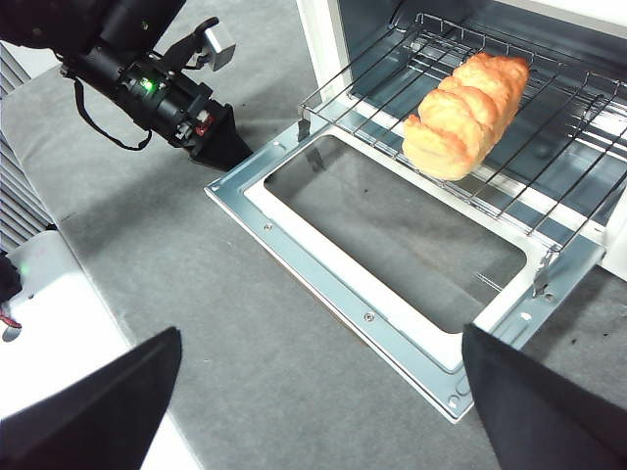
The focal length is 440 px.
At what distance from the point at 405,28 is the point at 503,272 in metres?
0.265

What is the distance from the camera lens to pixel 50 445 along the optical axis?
7.2 centimetres

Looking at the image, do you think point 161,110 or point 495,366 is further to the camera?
point 161,110

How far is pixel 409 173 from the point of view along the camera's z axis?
15.94 inches

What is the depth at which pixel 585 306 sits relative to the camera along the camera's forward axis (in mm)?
332

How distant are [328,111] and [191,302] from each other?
0.247 m

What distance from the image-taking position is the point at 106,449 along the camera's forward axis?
87 millimetres

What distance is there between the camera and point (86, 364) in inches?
15.23

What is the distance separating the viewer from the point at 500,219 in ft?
1.146

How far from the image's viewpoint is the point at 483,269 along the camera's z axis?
0.365m

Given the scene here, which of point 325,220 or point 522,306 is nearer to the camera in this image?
point 522,306

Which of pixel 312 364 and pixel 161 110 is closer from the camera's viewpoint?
pixel 312 364

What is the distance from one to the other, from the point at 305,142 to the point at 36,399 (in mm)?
330

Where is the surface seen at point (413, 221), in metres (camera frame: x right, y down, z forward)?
(0.085, -0.011, 0.405)

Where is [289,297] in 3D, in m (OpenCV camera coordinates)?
(-0.028, 0.056, 0.387)

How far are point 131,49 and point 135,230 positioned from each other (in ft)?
0.605

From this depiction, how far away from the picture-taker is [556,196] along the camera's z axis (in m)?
0.371
